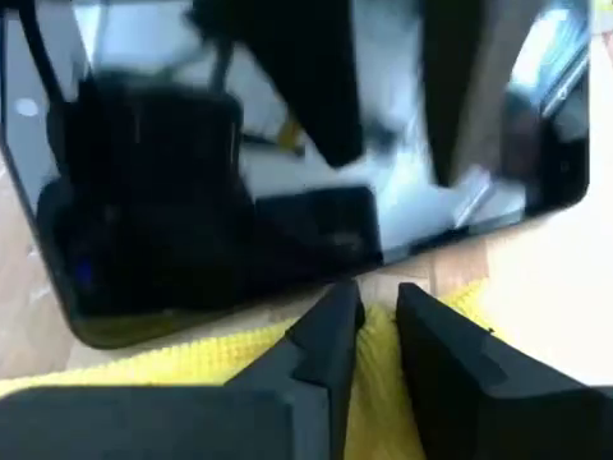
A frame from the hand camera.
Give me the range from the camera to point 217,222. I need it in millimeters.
128 millimeters.

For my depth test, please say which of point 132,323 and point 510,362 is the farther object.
Point 132,323.

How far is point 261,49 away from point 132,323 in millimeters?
89 millimeters.

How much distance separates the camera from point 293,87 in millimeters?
121 millimeters.

